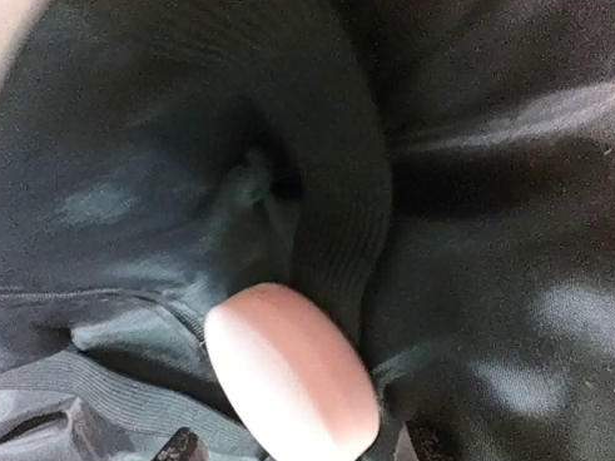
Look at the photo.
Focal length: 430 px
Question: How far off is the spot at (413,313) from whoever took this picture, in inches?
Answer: 3.7

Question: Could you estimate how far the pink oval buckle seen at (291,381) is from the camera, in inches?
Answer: 3.6

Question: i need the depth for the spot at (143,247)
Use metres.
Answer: 0.102

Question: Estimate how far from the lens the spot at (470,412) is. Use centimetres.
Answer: 9.3

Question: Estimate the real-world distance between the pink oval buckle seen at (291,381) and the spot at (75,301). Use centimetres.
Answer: 7.5

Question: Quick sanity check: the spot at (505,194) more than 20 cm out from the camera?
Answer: Nope.

